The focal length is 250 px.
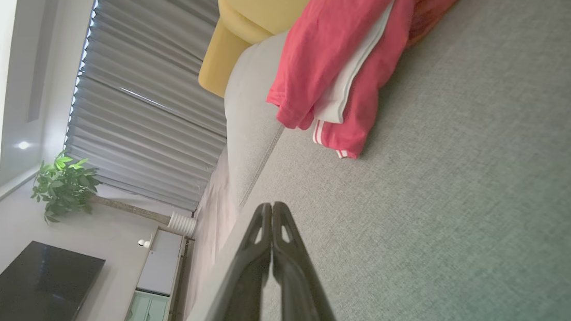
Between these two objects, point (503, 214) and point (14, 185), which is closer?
point (503, 214)

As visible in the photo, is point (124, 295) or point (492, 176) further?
point (124, 295)

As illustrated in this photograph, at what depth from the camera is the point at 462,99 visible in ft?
0.528

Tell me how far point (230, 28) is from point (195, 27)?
129.7 cm

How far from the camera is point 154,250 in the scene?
103.61 inches

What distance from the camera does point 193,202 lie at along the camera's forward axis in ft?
13.666

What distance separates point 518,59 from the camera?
0.143m

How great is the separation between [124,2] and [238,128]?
3.242m

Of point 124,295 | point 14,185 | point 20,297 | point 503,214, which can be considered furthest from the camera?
point 14,185

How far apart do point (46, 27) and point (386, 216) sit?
4.010 m

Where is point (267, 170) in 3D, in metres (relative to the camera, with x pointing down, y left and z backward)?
(0.017, 0.030, -0.421)

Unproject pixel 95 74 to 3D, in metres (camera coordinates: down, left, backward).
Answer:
(-1.122, 2.447, -3.225)

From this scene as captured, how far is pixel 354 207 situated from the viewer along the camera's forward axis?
0.197m

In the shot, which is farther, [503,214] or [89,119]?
[89,119]

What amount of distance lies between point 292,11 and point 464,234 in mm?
884

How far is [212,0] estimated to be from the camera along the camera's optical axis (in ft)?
10.534

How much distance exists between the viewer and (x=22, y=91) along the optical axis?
2.705m

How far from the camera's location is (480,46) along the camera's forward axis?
0.166 metres

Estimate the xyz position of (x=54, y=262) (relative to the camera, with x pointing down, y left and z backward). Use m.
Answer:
(0.975, 2.240, -2.177)

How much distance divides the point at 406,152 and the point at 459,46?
7.7 cm

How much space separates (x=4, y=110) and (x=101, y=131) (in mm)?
1073

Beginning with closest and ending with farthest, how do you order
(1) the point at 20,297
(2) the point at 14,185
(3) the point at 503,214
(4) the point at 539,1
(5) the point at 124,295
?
(3) the point at 503,214 < (4) the point at 539,1 < (1) the point at 20,297 < (5) the point at 124,295 < (2) the point at 14,185

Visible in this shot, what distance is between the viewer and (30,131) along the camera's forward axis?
3.058 m
